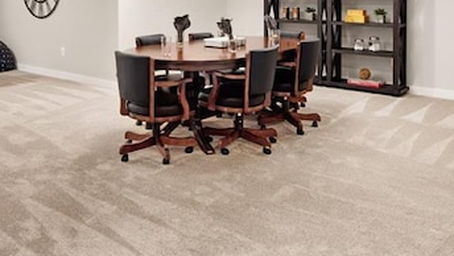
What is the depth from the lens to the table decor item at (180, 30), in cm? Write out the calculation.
Edges: (176, 16), (182, 44)
Physical span parallel to the image plane ≈ 27.6 cm
Span in the image = √((182 − 176)² + (44 − 16)²) = 29 px
Focal length ≈ 540 px
Distance = focal length × physical span ÷ span in the image = 540 × 27.6 ÷ 29 = 513.9 cm
